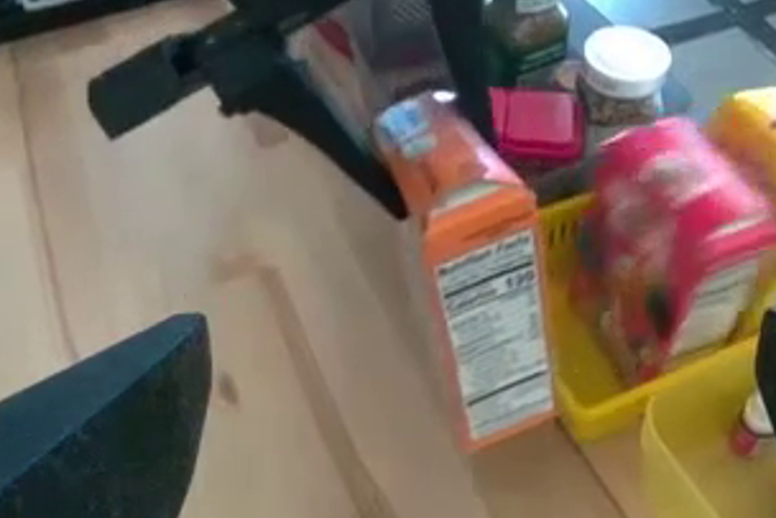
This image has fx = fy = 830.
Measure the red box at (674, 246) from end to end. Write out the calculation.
True size ~ 10.4 cm
Edges: (619, 135), (721, 340)
Size in pixels = sqrt((721 - 619)**2 + (340 - 135)**2) = 229 px
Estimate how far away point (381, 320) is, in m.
0.46
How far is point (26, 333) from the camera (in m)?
0.45
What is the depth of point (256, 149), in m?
0.55
